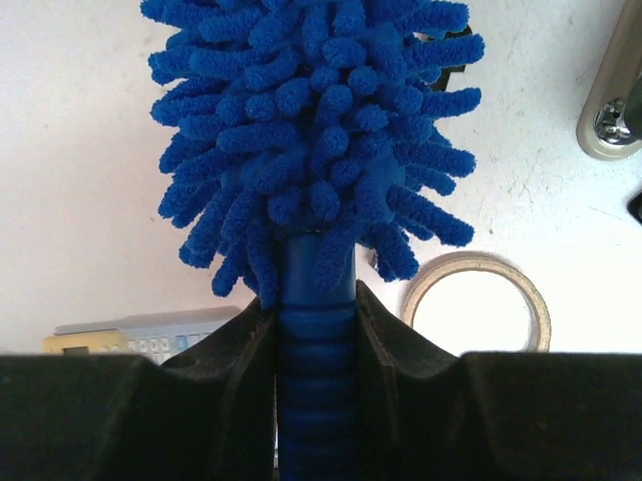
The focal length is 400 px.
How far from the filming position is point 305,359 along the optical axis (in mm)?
110

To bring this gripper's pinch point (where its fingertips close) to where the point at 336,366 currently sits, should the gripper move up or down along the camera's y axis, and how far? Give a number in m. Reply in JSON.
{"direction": "down", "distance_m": 0.018}

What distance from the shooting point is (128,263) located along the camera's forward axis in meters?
0.296

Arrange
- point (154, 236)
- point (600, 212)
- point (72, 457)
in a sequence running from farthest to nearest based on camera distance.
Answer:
point (154, 236)
point (600, 212)
point (72, 457)

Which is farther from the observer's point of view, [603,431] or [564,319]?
[564,319]

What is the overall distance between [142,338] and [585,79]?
0.338 meters

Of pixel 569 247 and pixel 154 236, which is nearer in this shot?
pixel 569 247

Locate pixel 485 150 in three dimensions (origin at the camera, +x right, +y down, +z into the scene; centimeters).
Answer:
(10.4, -5.7, 25.0)

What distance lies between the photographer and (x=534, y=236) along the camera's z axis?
248mm

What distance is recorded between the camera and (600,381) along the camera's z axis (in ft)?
0.107

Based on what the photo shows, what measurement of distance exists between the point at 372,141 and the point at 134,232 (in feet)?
0.807

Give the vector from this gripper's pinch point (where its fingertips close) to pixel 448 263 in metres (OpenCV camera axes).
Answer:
(0.084, -0.003, 0.104)

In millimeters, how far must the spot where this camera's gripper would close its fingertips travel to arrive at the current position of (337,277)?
43

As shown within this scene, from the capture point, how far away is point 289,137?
10.4 cm

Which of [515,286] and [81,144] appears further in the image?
[81,144]

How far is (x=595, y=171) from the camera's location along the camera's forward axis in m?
0.240

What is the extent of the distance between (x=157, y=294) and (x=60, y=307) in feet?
0.283

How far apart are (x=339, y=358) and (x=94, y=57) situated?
302mm

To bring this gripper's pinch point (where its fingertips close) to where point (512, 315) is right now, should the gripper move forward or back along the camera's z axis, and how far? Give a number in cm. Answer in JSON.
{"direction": "forward", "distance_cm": 10.3}

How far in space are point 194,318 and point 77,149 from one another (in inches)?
6.19

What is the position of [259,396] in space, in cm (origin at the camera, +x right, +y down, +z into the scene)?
(-1.3, 3.4, 8.5)

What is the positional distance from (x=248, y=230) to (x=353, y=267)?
0.106 ft

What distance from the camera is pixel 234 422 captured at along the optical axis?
6.1 cm

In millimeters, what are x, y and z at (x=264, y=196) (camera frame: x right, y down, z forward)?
(-15, -12, 106)

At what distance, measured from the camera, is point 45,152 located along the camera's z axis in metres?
0.303

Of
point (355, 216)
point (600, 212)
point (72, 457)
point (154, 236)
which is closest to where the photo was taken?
point (72, 457)

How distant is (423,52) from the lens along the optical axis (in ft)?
0.358
